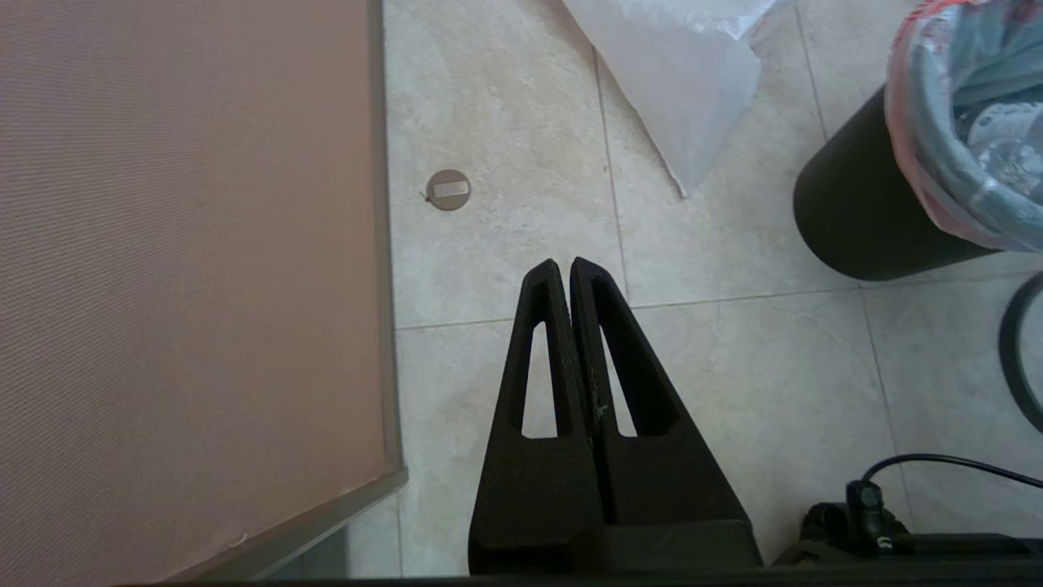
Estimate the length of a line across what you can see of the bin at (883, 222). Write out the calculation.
True span ~ 19.0 cm
Edges: (827, 142), (919, 272)
Apparent span = sqrt((919 - 827)**2 + (272 - 142)**2) = 159 px
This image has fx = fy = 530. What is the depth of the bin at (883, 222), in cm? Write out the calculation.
Depth = focal length * true span / apparent span = 530 * 19.0 / 159 = 63.3 cm
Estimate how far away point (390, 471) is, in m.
0.580
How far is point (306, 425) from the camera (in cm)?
41.1
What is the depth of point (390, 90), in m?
0.737
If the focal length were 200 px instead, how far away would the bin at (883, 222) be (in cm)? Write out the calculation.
Depth = focal length * true span / apparent span = 200 * 19.0 / 159 = 23.9 cm
